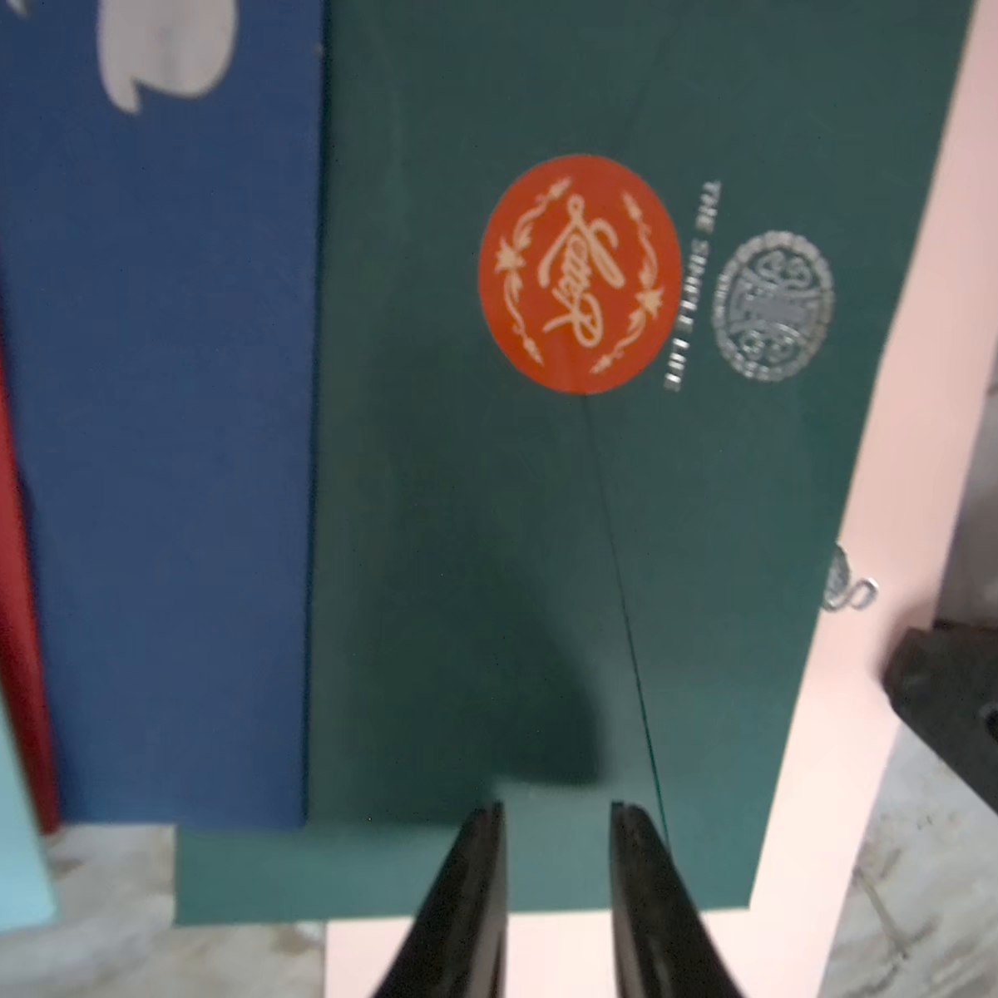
Which of the silver stamp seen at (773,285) or the dark green envelope would come nearer the other if slid leftward in the camera's view?
The silver stamp

If this photo were mirrored by mistake, on which side of the silver stamp would the dark green envelope appear, right or left?
Right

